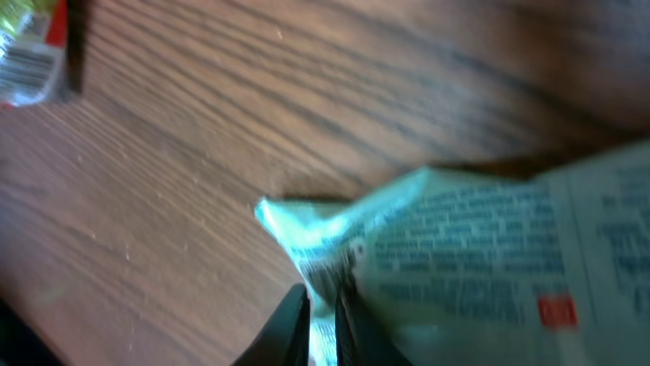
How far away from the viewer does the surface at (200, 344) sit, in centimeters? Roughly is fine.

roughly 17 cm

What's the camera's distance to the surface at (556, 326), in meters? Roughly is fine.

roughly 0.07 m

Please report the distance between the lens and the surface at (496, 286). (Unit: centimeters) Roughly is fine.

roughly 7 cm

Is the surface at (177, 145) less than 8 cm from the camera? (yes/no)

no

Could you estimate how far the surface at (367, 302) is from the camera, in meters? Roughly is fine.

roughly 0.08 m

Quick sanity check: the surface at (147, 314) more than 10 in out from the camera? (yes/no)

no

